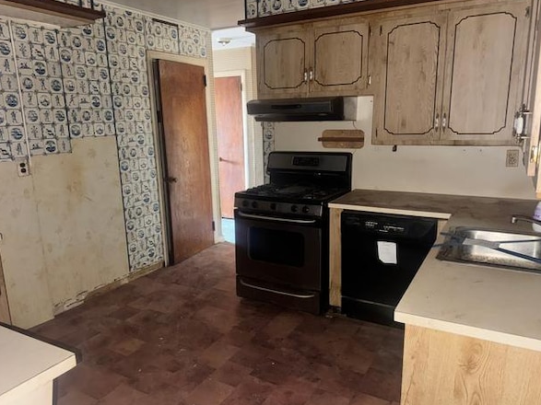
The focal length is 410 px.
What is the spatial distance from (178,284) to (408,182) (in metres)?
2.19

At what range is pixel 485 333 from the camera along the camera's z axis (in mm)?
1147

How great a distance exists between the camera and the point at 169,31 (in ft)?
13.1

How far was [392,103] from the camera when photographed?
2.85m

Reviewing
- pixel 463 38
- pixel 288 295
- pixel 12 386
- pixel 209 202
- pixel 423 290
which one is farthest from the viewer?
pixel 209 202

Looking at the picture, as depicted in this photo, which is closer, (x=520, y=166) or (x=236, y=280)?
(x=520, y=166)

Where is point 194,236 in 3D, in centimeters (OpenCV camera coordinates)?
(-83, 37, 448)

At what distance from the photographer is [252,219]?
3135mm

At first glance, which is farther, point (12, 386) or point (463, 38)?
point (463, 38)

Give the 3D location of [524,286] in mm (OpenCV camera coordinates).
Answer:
(880, 292, 1411)

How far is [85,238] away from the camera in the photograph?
3.37 m

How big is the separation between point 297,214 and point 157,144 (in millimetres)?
1775

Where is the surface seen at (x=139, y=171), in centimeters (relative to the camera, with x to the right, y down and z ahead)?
(-122, -29, 380)

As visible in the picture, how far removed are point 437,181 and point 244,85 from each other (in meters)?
3.25

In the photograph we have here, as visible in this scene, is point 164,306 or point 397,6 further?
point 164,306

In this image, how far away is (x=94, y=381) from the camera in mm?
2355

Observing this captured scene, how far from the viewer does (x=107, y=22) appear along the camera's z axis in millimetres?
3391

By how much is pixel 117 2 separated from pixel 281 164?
1901mm

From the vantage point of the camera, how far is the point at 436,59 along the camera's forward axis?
2679mm

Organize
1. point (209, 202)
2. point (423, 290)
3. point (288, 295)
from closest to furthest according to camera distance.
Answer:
1. point (423, 290)
2. point (288, 295)
3. point (209, 202)

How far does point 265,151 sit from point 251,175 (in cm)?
202

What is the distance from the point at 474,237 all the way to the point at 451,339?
97cm

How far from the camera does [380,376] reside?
2338mm
